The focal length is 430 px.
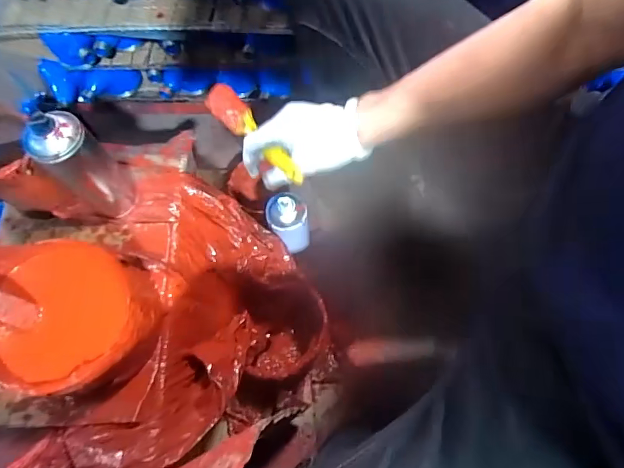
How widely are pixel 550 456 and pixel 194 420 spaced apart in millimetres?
400

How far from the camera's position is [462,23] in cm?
42.6

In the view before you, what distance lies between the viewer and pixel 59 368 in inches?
16.89

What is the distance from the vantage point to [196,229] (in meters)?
0.62

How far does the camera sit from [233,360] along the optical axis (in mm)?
560

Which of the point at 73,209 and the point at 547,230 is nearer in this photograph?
the point at 547,230

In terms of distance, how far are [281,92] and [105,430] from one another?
0.58 metres

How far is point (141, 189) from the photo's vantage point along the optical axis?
0.60 metres

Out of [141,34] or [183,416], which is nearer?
[183,416]

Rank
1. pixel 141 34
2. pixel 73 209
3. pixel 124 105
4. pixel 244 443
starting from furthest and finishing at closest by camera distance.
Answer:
1. pixel 124 105
2. pixel 141 34
3. pixel 73 209
4. pixel 244 443

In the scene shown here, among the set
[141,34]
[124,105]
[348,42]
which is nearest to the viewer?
[348,42]

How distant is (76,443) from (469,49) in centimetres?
56.7

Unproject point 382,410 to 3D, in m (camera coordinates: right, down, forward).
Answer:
(0.116, 0.289, 0.698)

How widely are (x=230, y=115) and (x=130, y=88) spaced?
41.2cm

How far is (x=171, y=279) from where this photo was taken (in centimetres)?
54.9

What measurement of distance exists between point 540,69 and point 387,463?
1.074 feet

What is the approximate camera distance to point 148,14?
646 mm

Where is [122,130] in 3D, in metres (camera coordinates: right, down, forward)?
(-0.401, -0.219, 0.899)

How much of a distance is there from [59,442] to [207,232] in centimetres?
31.0

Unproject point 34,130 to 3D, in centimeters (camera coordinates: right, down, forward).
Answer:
(-28.6, -10.6, 43.8)

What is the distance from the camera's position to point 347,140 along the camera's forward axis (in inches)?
17.92

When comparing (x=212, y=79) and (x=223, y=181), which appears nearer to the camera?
(x=212, y=79)

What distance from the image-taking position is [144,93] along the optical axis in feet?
2.68
